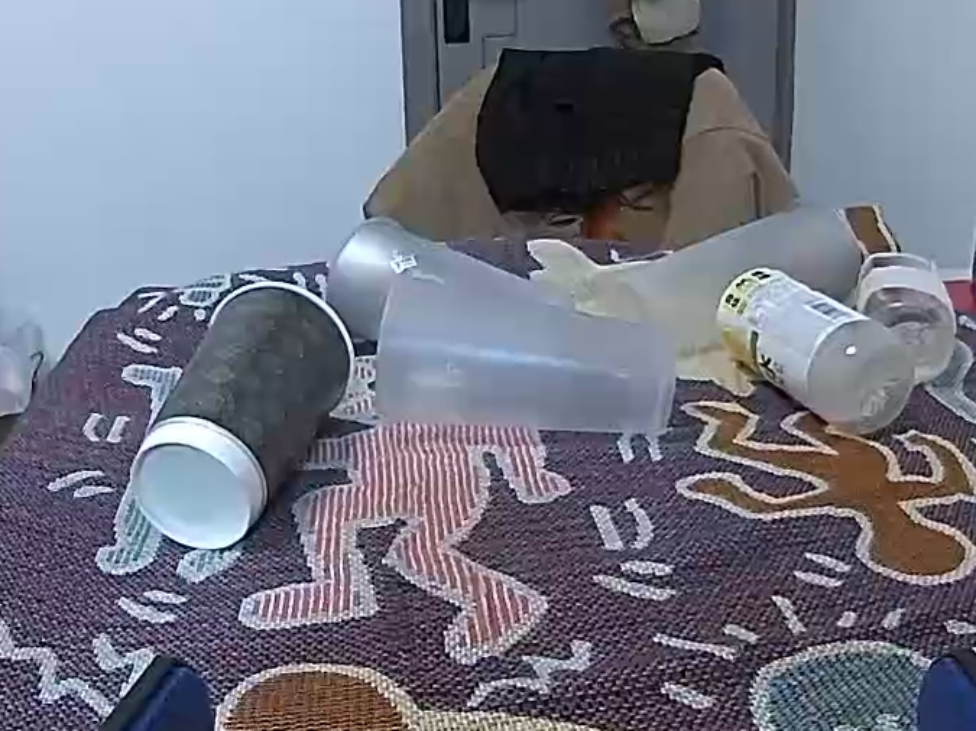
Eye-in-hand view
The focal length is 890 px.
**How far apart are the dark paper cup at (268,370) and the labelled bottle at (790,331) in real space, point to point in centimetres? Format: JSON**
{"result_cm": 28.3}

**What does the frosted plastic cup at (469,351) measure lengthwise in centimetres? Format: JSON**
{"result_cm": 15.3}

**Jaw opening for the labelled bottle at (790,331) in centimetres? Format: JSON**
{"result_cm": 5.9}

